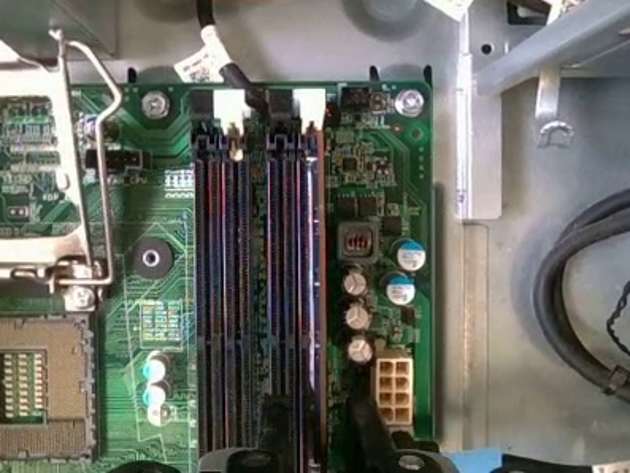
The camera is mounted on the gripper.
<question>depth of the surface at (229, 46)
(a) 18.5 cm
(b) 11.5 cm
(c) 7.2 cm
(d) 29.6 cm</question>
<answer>a</answer>
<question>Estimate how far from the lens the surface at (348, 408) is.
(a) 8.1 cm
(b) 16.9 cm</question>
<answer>b</answer>
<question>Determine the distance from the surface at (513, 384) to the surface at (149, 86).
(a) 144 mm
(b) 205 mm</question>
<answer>a</answer>
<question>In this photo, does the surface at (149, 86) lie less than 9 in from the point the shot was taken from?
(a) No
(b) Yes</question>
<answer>b</answer>
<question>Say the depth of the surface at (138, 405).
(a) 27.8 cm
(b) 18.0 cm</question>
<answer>b</answer>
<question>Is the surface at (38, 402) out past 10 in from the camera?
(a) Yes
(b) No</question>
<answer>b</answer>
